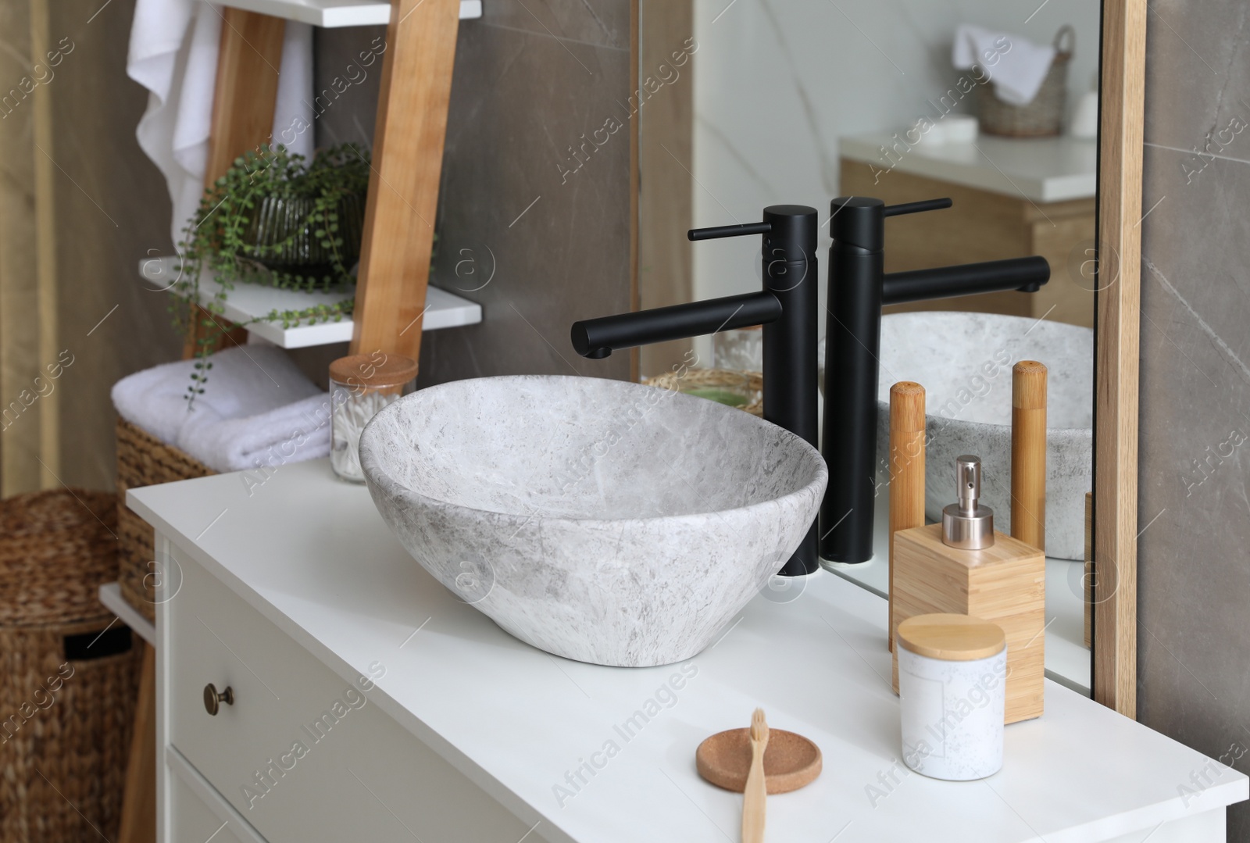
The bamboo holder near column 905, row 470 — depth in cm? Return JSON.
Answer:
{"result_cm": 141}
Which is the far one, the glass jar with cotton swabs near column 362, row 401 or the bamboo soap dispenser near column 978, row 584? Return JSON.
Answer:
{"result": "glass jar with cotton swabs"}
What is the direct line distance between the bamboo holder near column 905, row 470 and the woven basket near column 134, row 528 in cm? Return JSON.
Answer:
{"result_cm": 97}
